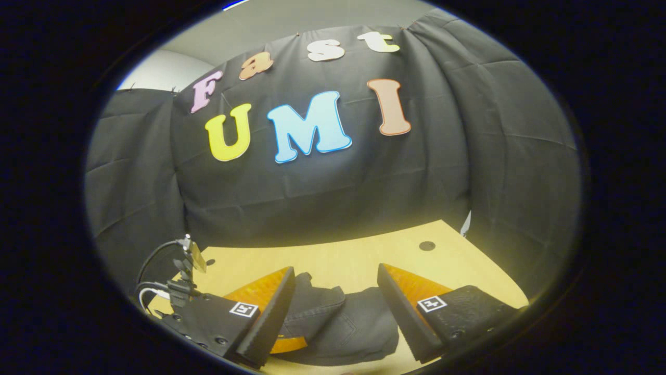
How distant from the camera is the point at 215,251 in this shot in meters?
0.61

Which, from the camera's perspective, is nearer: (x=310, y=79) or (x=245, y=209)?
(x=310, y=79)

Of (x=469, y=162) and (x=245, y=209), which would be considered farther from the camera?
(x=245, y=209)

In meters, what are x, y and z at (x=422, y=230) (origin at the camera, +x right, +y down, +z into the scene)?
(0.324, 0.159, 0.533)

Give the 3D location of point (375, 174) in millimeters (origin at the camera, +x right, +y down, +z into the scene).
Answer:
(177, -82, 676)

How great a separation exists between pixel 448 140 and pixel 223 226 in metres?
1.27

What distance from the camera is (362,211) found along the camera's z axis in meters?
0.71

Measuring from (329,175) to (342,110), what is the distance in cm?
31.8

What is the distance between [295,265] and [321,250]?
11.2 centimetres

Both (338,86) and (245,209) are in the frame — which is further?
(245,209)

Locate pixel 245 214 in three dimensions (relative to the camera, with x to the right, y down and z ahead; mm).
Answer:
(-447, 132, 757)

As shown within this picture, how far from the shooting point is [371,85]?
1.906ft

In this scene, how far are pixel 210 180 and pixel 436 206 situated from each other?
1.17m

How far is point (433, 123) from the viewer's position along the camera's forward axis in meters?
0.58

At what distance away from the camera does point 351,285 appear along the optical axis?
13.91 inches

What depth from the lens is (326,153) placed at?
0.66m

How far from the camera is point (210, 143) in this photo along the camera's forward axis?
687mm

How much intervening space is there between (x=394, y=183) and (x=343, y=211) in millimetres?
258

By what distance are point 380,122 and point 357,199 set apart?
385 millimetres

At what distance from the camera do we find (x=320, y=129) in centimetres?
64.1

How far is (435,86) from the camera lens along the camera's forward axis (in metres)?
0.52
